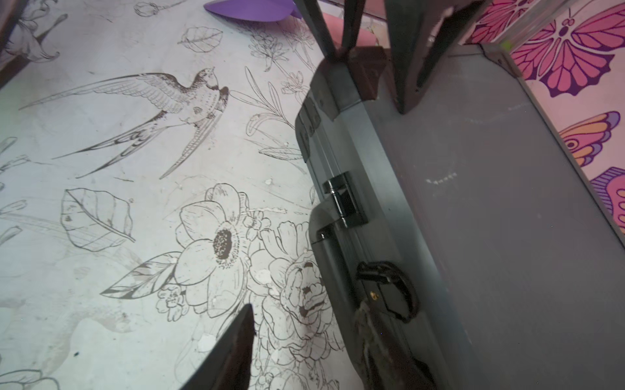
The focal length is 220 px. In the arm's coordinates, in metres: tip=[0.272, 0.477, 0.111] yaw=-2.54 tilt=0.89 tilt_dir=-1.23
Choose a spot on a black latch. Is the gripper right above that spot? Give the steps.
Black latch: pixel (394, 285)
Spot straight below the gripper: (271, 302)
Offset right in the picture: about 0.056 m
Offset up in the picture: about 0.013 m
Picture right, in the arm's axes = (cos(yaw), sin(yaw)) = (cos(-2.54), sin(-2.54)) = (-0.824, -0.566)
Picture up, in the arm's axes = (-sin(yaw), cos(yaw)) = (0.566, -0.824)
Move = offset right * picture right + offset up * picture up = 0.056 * (-0.824, -0.566) + 0.013 * (0.566, -0.824) = (-0.039, -0.042) m
New position = tip + move = (0.272, 0.477) + (-0.039, -0.042) = (0.233, 0.435) m
Distance to move = sqrt((-0.039)^2 + (-0.042)^2) = 0.057 m
Lined up (within 0.02 m)? 0.057 >= 0.02, so no
